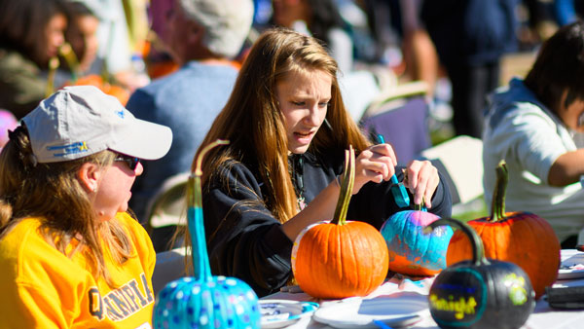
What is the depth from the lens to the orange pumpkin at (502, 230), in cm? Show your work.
Edges: (507, 170), (446, 265)
Actual size across the line of sight ≈ 17.7 cm
Apparent size = sqrt((507 - 446)^2 + (265 - 170)^2) = 113 px
Focal length ≈ 2070 px
Distance = focal length * actual size / apparent size = 2070 * 17.7 / 113 = 324.2 cm
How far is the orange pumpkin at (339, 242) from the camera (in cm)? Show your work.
Edges: (350, 145), (349, 297)
Actual size across the line of sight ≈ 24.2 cm
Apparent size = sqrt((350 - 349)^2 + (297 - 145)^2) = 152 px
Distance = focal length * actual size / apparent size = 2070 * 24.2 / 152 = 329.6 cm
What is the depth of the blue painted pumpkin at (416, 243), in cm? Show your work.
Edges: (379, 231), (453, 231)
Actual size across the line of sight ≈ 12.2 cm
Apparent size = 453 - 379 = 74 px
Distance = focal length * actual size / apparent size = 2070 * 12.2 / 74 = 341.3 cm
